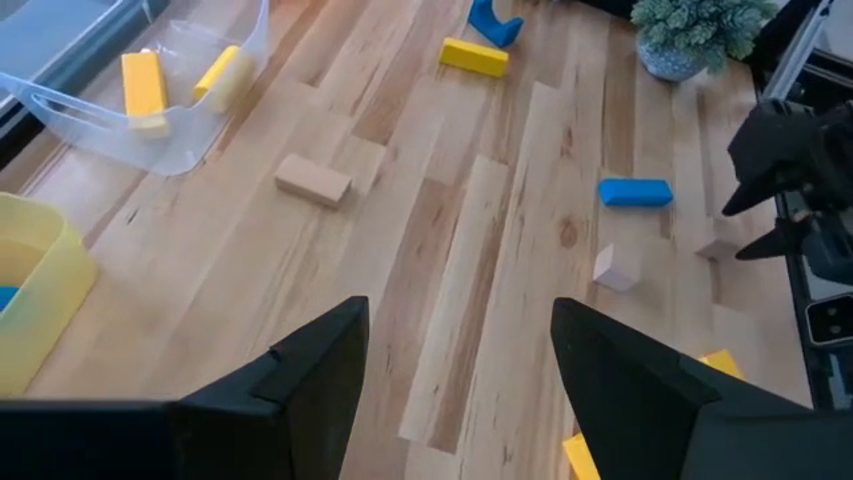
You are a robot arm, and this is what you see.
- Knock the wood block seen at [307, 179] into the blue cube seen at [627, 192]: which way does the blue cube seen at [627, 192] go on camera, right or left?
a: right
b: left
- a: right
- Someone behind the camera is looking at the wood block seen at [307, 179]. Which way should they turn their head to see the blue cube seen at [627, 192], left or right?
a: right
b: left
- a: right
